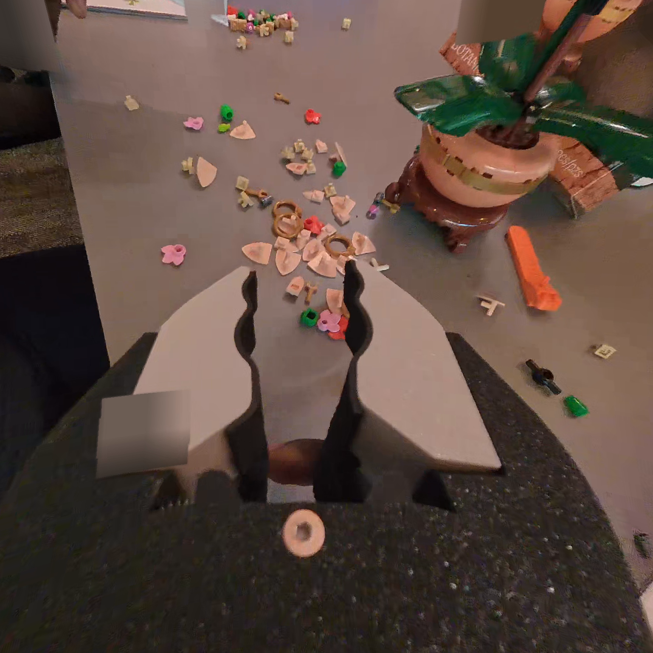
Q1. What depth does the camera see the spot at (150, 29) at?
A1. Around 0.289m

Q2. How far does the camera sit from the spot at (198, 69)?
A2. Around 0.279m

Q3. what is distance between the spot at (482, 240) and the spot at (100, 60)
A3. Around 0.349m

